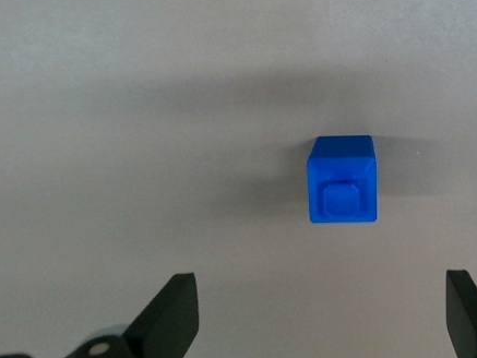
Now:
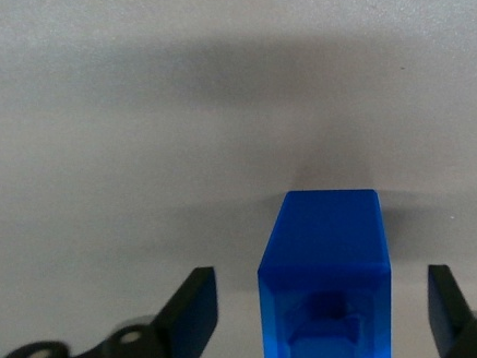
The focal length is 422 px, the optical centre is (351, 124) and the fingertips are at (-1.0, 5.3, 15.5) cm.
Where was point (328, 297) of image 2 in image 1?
[342, 173]
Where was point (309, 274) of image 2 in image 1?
[333, 161]
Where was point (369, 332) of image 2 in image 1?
[364, 196]
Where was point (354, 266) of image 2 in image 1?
[357, 159]
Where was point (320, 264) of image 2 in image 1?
[339, 158]
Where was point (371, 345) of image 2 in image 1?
[365, 204]
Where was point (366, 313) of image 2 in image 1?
[362, 186]
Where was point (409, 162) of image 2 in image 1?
[393, 119]
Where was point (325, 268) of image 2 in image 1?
[342, 159]
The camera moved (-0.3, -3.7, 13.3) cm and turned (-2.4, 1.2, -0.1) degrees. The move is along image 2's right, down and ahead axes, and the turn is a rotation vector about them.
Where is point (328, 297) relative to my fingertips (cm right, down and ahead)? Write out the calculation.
Match in image 1: (342, 173)
Lens distortion: small
Without the rotation = (342, 173) rotated by (2.4, -1.2, 0.1) degrees = (333, 155)
Shift in y = 155 - 297 = -142 px
Pixels from centre = 155 - 124 = 31 px
Depth = (focal length * move down - pixels from centre * move ahead) / shift = (422 * (-3.7) - 31 * 13.3) / (-142) = (-1561.4 - 412.3) / (-142) = -1973.7 / (-142) = 13.9 cm
Right of the camera = (x - centre x) * depth / focal length = (328 - 351) * 13.9 / 422 = -0.8 cm
Down from the camera = (y - centre y) * depth / focal length = (297 - 124) * 13.9 / 422 = 5.7 cm
From the fingertips = (right, down, depth) - fingertips = (-0.8, 5.7, 13.9) - (-1.0, 5.3, 15.5) = (0.2, 0.4, -1.6) cm
Between the fingers? yes
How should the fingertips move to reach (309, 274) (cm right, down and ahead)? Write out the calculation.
Match in image 1: (333, 161)
Lens distortion: small
Without the rotation = (333, 161) rotated by (2.4, -1.2, 0.1) degrees = (324, 143)
Shift in y = 143 - 274 = -131 px
Pixels from centre = 143 - 124 = 19 px
Depth = (focal length * move down - pixels from centre * move ahead) / shift = (422 * (-3.7) - 19 * 13.3) / (-131) = (-1561.4 - 252.7) / (-131) = -1814.1 / (-131) = 13.8 cm
Right of the camera = (x - centre x) * depth / focal length = (309 - 351) * 13.8 / 422 = -1.4 cm
Down from the camera = (y - centre y) * depth / focal length = (274 - 124) * 13.8 / 422 = 4.9 cm
From the fingertips = (right, down, depth) - fingertips = (-1.4, 4.9, 13.8) - (-1.0, 5.3, 15.5) = (-0.4, -0.4, -1.7) cm
Between the fingers? yes
